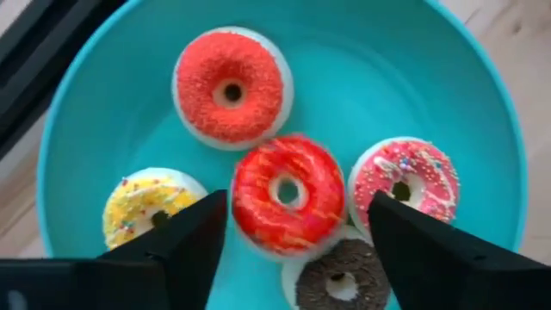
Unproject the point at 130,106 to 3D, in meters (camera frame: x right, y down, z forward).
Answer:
(-0.064, -0.022, 0.121)

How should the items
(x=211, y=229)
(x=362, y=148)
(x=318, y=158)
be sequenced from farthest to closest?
(x=362, y=148) → (x=318, y=158) → (x=211, y=229)

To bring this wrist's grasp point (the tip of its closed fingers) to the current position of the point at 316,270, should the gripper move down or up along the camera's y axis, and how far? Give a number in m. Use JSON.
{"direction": "down", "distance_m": 0.029}

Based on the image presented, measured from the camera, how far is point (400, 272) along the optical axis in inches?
3.28

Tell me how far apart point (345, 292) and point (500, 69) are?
0.408ft

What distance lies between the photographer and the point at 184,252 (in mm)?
66

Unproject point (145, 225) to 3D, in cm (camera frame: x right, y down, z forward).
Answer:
(-5.4, 2.8, 11.3)

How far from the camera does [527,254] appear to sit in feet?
0.46

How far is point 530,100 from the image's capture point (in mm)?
131

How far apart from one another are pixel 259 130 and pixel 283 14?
0.167ft

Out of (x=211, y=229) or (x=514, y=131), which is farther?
(x=514, y=131)

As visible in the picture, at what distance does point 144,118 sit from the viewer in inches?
4.92

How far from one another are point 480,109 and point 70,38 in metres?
0.18

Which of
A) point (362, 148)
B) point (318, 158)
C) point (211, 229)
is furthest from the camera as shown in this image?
point (362, 148)

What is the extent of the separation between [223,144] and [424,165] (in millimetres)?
81

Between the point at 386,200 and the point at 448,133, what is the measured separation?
50mm

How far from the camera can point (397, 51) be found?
4.54 inches

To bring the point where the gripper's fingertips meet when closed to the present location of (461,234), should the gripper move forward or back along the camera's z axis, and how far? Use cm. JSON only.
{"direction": "back", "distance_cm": 3.8}

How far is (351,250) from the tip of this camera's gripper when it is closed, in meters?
0.03

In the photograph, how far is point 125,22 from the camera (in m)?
0.10

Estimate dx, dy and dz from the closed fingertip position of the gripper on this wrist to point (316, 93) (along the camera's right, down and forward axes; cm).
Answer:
(0.7, -4.8, 1.5)

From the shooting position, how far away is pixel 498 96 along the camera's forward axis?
108 mm

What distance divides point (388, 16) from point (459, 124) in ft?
0.18

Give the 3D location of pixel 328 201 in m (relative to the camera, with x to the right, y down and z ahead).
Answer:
(0.019, 0.016, 0.103)

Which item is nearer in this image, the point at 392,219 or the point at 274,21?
the point at 392,219

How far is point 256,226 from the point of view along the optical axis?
103mm

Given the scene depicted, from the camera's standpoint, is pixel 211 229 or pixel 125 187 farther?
pixel 125 187
